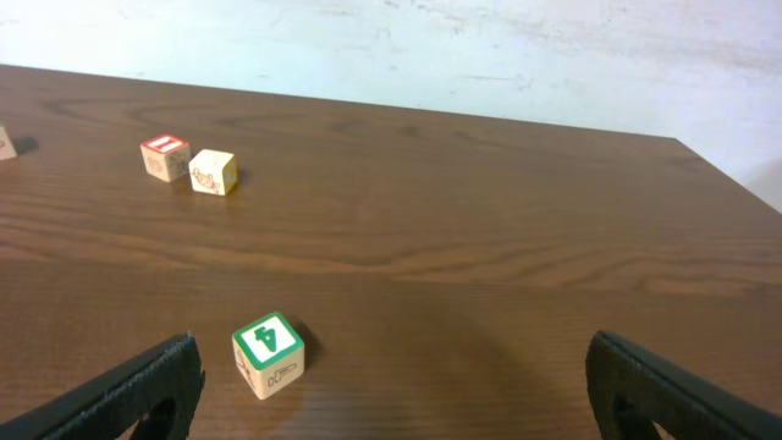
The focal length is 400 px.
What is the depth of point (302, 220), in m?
0.351
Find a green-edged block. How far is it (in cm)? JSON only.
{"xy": [266, 337], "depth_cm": 22.0}
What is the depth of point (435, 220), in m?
0.378
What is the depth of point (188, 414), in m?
0.092
